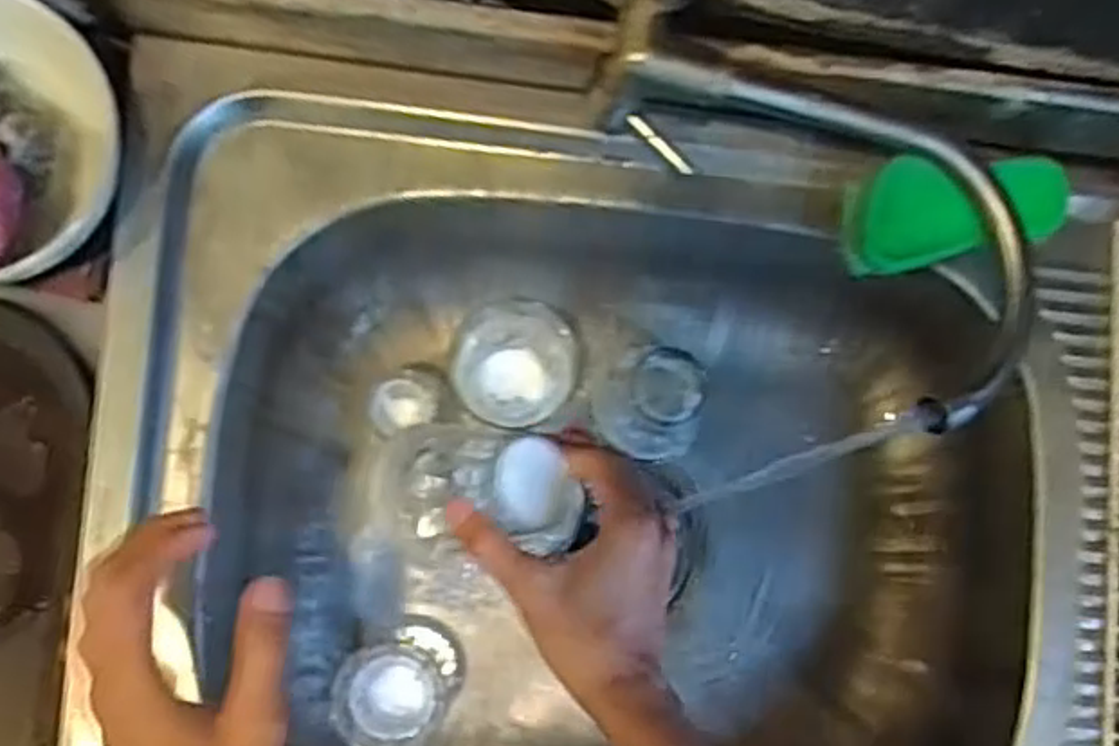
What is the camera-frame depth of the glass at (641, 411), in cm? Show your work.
Opposite edges: (649, 344), (650, 462)
Physical size across the view ≈ 7.6 cm
Apparent size = √((650 - 649)² + (462 - 344)²) = 118 px
Focal length ≈ 1000 px
Depth = focal length × physical size / apparent size = 1000 × 7.6 / 118 = 64.4 cm
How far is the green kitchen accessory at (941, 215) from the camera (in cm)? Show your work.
Opposite edges: (842, 228), (1070, 182)
Physical size across the view ≈ 12.8 cm
Apparent size = √((1070 - 842)² + (228 - 182)²) = 233 px
Depth = focal length × physical size / apparent size = 1000 × 12.8 / 233 = 54.9 cm
